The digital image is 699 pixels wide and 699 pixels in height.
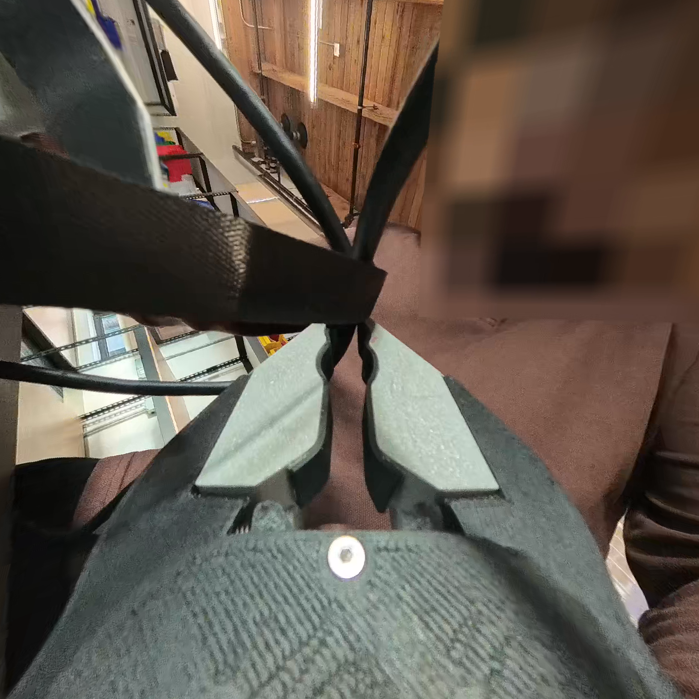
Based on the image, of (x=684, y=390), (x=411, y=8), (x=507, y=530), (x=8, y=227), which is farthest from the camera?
(x=411, y=8)

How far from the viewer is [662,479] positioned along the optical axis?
9.40 inches

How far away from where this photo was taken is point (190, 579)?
48 millimetres

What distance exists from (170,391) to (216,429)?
73mm

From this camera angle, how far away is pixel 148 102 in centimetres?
441.2

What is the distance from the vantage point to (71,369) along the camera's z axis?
2.12 meters

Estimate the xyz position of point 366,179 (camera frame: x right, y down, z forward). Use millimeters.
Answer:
(212, -2190, 3879)

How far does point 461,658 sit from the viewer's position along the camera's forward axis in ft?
0.13

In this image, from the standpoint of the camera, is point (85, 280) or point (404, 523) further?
point (404, 523)

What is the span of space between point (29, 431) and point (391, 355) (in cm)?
196.0

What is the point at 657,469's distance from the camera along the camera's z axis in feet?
0.80

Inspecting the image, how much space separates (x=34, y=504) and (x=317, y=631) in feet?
0.93

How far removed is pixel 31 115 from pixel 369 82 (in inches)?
169.25

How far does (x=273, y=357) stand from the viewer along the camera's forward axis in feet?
0.34

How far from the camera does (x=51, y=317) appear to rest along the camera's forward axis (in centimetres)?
211.2

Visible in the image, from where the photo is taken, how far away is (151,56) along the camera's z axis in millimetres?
4137

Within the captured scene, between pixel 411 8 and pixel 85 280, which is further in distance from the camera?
pixel 411 8

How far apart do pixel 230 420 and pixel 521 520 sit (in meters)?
0.07

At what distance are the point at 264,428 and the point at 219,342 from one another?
2.65 m

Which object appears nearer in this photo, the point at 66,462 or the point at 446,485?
the point at 446,485

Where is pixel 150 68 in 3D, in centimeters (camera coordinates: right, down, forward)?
(-281.1, -395.9, 421.5)

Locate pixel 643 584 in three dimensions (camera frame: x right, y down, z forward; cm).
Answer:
(22.9, 18.3, 23.8)

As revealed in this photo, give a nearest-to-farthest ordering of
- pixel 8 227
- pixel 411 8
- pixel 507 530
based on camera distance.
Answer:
pixel 8 227 → pixel 507 530 → pixel 411 8
